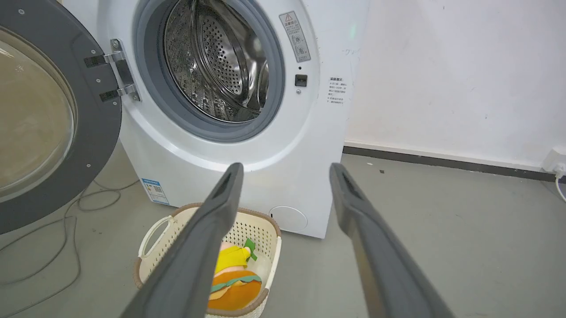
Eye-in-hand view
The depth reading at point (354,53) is 0.35 m.
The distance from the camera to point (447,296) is 0.53 m.
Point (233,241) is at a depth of 0.64 m.
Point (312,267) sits 0.61 m from the camera.
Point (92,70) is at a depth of 0.43 m.
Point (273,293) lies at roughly 0.55 m from the camera.
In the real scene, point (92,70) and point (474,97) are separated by 1.15 m, point to point.
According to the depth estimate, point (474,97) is 0.77 m from the camera.
